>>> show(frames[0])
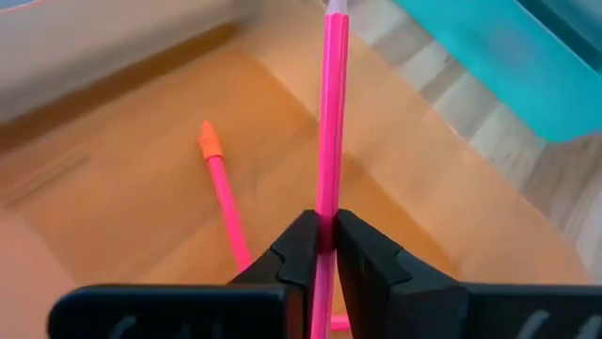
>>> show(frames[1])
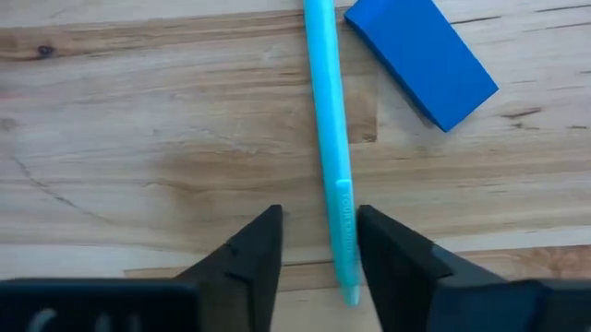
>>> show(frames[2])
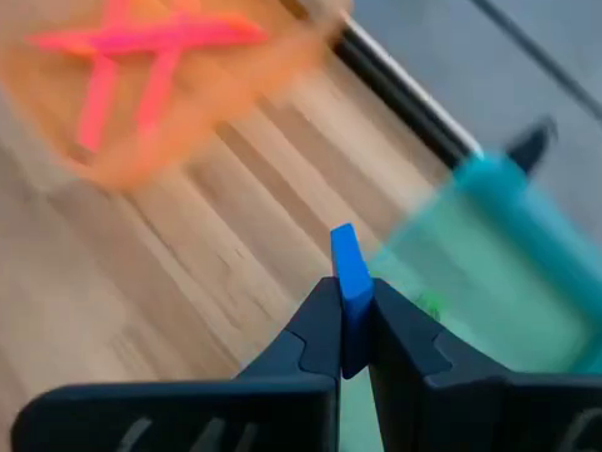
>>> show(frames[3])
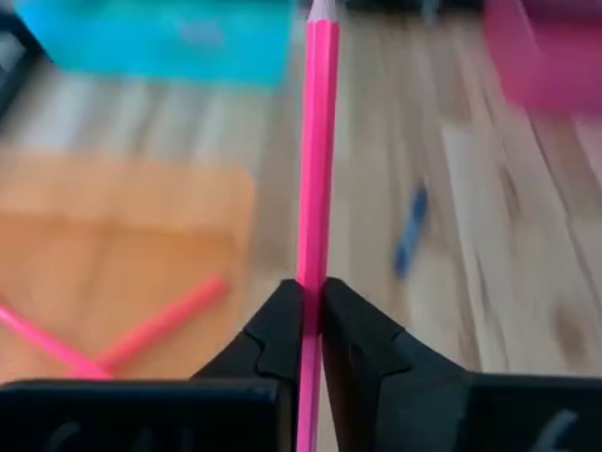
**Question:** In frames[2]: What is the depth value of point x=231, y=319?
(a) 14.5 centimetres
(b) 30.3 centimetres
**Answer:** (b) 30.3 centimetres

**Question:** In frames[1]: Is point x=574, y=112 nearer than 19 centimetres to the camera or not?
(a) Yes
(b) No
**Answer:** (a) Yes

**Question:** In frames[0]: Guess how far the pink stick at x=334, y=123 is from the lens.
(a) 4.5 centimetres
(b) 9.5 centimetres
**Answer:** (b) 9.5 centimetres

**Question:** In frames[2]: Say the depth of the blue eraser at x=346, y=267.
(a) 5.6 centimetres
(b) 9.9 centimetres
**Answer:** (b) 9.9 centimetres

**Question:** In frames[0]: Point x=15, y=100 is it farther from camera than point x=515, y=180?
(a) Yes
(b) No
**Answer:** (b) No

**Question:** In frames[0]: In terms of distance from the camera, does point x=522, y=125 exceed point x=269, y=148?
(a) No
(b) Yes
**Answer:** (b) Yes

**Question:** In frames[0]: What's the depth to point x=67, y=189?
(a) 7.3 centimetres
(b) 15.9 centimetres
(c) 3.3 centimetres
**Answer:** (b) 15.9 centimetres

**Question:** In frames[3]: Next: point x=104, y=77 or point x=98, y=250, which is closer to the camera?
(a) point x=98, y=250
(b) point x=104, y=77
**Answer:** (a) point x=98, y=250

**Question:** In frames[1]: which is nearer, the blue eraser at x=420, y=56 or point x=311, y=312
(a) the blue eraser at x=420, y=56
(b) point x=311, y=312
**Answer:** (a) the blue eraser at x=420, y=56

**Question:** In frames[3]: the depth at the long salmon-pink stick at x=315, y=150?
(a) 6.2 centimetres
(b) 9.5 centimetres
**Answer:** (b) 9.5 centimetres

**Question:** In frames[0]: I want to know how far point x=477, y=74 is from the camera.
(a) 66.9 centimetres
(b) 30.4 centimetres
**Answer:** (b) 30.4 centimetres

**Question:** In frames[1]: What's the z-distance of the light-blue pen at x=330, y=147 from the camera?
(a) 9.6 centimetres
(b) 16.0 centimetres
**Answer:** (a) 9.6 centimetres

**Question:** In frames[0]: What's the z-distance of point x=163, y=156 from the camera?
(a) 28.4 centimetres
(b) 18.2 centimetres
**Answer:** (b) 18.2 centimetres

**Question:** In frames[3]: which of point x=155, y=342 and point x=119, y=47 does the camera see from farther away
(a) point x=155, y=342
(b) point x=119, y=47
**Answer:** (b) point x=119, y=47

